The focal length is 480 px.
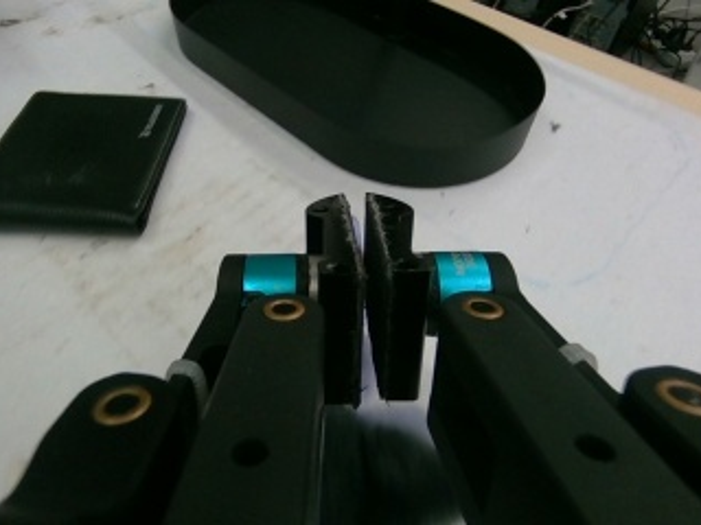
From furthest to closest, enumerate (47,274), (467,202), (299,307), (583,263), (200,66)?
1. (200,66)
2. (467,202)
3. (583,263)
4. (47,274)
5. (299,307)

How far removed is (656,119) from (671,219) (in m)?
0.096

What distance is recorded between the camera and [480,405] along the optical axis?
64mm

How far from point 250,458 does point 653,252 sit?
26.1 centimetres

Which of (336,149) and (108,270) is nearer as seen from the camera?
(108,270)

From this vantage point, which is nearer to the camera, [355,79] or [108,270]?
[108,270]

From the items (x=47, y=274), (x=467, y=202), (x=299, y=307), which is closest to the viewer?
(x=299, y=307)

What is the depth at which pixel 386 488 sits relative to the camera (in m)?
0.170

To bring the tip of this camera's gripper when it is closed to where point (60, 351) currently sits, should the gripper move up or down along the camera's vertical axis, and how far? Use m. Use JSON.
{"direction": "down", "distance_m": 0.032}

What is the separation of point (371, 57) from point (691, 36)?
1780 millimetres

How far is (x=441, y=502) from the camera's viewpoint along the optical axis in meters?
0.169

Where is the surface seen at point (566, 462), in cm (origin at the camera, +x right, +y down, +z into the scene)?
(2.2, 2.0, 5.0)

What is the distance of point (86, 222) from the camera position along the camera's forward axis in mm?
230

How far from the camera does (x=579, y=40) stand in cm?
148.2

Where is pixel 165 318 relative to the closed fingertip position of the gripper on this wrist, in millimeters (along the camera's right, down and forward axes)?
(-85, 19, 99)

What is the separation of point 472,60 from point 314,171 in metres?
0.156

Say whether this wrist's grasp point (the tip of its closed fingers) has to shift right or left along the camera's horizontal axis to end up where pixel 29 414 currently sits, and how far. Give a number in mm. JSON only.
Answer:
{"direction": "left", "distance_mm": 129}

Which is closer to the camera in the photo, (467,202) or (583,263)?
(583,263)

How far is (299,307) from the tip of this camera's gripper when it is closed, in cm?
3.7

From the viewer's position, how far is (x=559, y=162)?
0.292m

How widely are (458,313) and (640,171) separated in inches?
10.67

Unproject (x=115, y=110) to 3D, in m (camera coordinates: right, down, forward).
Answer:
(-0.145, -0.094, 0.282)

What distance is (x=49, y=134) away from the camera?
264 mm

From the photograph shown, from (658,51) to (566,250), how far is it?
1.769 meters

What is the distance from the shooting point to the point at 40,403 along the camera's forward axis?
18.3 cm

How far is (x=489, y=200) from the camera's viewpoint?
10.63 inches

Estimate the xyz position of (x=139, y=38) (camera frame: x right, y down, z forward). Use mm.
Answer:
(-168, -179, 366)
